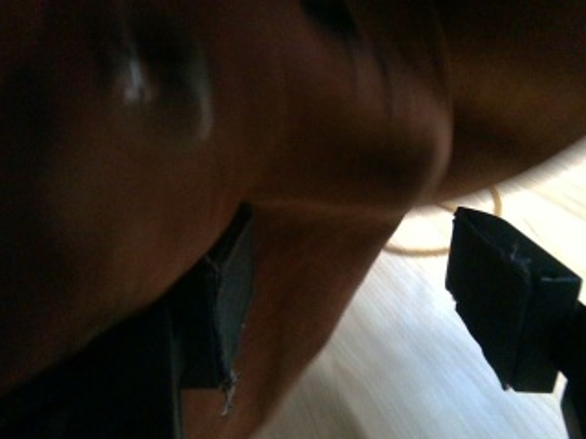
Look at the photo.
Q1. Out of the spot at pixel (572, 238) and the spot at pixel (134, 355), which is closer in? Tell me briefly.
A1. The spot at pixel (134, 355), it seems.

Q2. Estimate the distance from the camera to the spot at pixel (464, 277). Answer in a sentence.
A2. The depth is 89 millimeters.

Q3. Tell me if the spot at pixel (253, 70) is beyond 200 millimeters from the camera. Answer yes or no.
A3. No

Q4. What's the depth to the spot at pixel (231, 246)? Answer in a sentence.
A4. It's 82 millimeters away.

Q5. What is the distance between the spot at pixel (564, 328) and the spot at pixel (231, 246), measured point to point? Tell me briefly.
A5. Looks like 65 millimeters.

Q6. Tell me the distance between the spot at pixel (235, 50) and the spot at pixel (134, 355). Answer in a sentence.
A6. That's roughly 60 millimeters.

Q7. Say how far the spot at pixel (464, 277) is from the spot at pixel (253, 70). Tell me briefly.
A7. 65 millimeters

